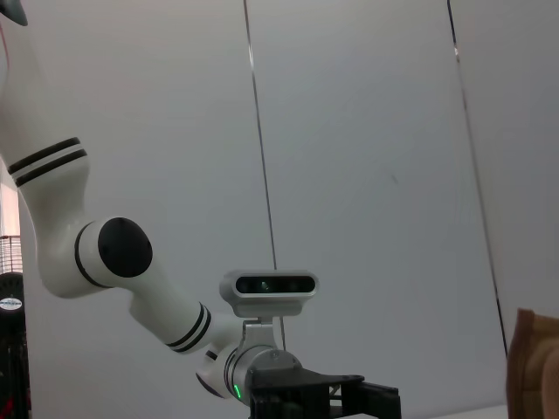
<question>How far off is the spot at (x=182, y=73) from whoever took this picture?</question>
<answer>94cm</answer>
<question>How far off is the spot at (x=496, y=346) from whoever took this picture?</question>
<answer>94cm</answer>
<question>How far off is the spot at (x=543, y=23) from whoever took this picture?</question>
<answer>82cm</answer>
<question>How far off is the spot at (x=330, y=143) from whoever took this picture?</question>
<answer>96cm</answer>
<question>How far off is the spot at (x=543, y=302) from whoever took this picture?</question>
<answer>87cm</answer>
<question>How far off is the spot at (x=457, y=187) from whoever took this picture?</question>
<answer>97cm</answer>
